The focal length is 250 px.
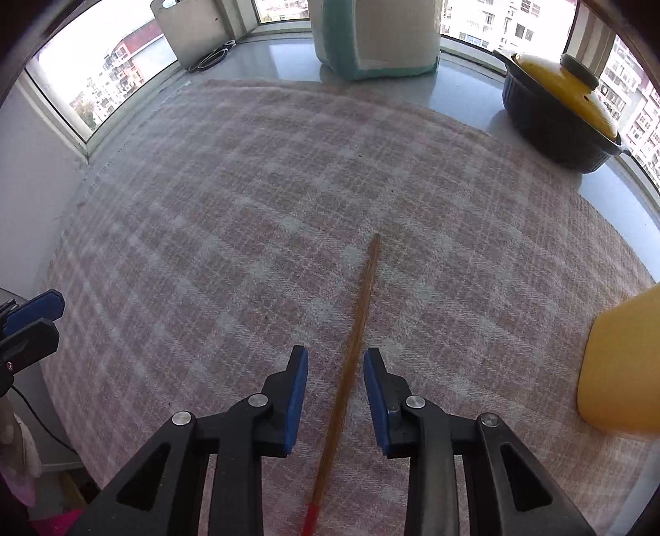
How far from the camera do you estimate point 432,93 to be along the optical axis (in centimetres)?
21.0

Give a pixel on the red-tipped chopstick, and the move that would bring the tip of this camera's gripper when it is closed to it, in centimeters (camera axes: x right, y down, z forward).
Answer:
[351,355], offset (1.0, 0.2, 1.1)

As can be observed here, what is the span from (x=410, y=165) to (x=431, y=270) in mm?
88

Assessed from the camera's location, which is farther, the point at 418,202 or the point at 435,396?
the point at 418,202

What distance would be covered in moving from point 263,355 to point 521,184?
245 millimetres

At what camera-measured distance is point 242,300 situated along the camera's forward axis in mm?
157

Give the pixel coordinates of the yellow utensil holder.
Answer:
[619, 363]

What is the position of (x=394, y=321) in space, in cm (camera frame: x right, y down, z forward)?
(3.6, 2.0, 14.3)

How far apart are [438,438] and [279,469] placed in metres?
0.112

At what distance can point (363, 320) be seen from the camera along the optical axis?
5.73 inches

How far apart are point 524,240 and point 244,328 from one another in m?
0.208

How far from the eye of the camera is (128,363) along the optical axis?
152 mm

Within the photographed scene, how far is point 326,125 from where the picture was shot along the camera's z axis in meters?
0.198

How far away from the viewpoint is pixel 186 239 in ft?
0.580

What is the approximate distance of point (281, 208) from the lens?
174 millimetres

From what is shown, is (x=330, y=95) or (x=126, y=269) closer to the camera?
(x=126, y=269)

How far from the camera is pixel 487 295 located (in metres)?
0.141

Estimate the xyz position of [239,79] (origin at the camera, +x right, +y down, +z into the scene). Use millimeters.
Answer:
(-134, -302, 259)
